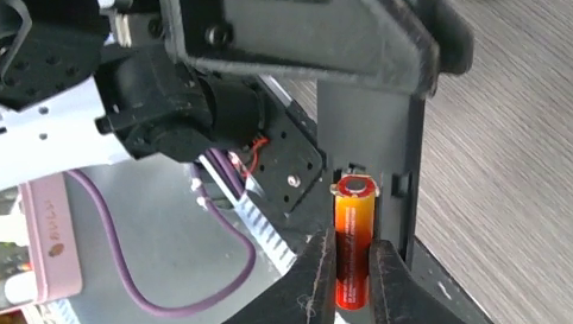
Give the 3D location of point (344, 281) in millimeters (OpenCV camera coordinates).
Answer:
(16, 33, 141)

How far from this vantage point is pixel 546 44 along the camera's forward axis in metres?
0.32

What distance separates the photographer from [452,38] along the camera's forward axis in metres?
0.15

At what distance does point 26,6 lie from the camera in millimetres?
247

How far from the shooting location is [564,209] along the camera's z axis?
313mm

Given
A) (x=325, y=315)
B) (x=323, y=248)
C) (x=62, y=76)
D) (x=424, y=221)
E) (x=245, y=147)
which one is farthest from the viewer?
(x=245, y=147)

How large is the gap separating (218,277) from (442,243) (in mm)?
257

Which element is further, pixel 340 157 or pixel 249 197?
pixel 249 197

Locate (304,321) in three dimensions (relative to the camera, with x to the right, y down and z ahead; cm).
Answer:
(0.3, 2.6, 8.4)

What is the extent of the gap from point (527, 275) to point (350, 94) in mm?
239

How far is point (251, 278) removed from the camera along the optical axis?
506 millimetres

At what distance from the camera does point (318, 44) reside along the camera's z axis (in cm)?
15.4

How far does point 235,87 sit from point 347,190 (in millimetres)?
343

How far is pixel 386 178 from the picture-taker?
0.544 ft

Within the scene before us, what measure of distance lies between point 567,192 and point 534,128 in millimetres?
48

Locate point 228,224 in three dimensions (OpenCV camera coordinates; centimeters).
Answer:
(-5.3, 6.1, 50.6)

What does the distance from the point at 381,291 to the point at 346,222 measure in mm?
38

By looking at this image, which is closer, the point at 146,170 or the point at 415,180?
the point at 415,180

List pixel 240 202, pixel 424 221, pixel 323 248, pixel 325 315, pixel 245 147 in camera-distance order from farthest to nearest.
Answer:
pixel 240 202
pixel 245 147
pixel 424 221
pixel 323 248
pixel 325 315

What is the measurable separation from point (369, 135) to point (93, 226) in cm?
60.6

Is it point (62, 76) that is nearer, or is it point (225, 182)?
point (62, 76)

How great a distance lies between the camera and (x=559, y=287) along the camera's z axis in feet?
1.03

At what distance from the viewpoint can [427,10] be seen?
0.14 metres
